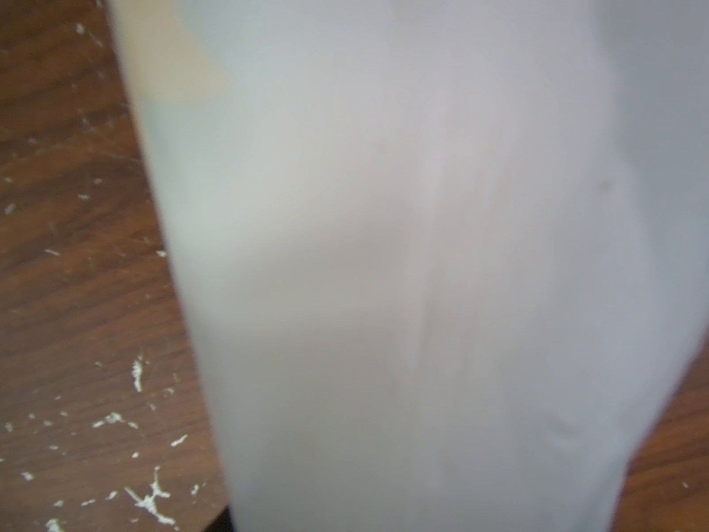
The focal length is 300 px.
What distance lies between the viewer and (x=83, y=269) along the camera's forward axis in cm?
12.2

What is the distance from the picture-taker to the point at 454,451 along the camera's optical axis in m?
0.102

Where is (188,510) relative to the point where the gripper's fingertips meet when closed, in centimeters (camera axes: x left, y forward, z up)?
(8.7, 5.1, -5.3)

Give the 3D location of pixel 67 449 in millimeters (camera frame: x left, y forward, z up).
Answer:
(124, 146, -75)

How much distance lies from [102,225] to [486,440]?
156 millimetres

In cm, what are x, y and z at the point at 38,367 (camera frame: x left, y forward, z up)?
(12.6, 13.7, -3.8)

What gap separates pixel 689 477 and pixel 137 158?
0.767 feet

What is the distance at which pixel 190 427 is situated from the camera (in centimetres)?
13.3

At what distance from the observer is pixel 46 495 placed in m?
0.155

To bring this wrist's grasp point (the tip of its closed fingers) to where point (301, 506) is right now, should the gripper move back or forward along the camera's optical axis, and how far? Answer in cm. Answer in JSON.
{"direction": "back", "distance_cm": 3.3}

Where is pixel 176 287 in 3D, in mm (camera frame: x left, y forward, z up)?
(64, 118, -8)

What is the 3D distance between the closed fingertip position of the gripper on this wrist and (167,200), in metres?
0.105

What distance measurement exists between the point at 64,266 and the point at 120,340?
0.031 m

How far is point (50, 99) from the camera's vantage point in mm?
108

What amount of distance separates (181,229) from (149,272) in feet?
0.070

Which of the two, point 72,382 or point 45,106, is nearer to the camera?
point 45,106

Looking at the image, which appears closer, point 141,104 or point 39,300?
point 141,104

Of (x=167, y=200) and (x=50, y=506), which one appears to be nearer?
(x=167, y=200)

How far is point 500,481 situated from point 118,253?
16.3 centimetres

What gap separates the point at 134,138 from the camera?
0.107 meters

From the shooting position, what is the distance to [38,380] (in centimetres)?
13.9

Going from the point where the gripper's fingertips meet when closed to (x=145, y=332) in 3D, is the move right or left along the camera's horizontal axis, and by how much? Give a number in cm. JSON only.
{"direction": "left", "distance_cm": 9.2}

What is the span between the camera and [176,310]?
0.396 ft

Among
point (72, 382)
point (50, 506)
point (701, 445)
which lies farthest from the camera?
point (50, 506)

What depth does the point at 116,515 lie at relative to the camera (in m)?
0.152

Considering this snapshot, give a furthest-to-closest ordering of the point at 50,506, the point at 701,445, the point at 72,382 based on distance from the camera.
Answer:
the point at 50,506 → the point at 72,382 → the point at 701,445

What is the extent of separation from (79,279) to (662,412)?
224mm
